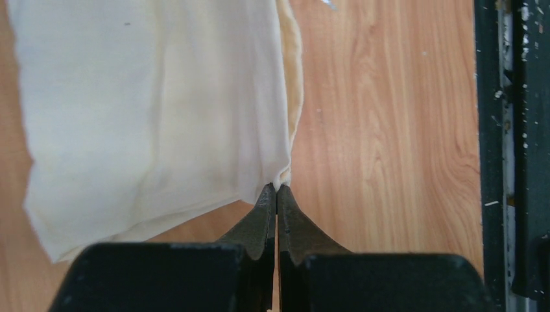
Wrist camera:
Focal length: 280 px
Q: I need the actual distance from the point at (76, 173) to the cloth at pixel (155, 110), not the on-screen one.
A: 6.6 cm
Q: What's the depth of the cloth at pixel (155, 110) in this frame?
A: 17.8 cm
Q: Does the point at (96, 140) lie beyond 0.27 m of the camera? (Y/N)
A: N
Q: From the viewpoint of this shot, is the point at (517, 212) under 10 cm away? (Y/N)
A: N
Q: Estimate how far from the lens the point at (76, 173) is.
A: 17.9 cm
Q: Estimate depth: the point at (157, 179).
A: 18.5 cm
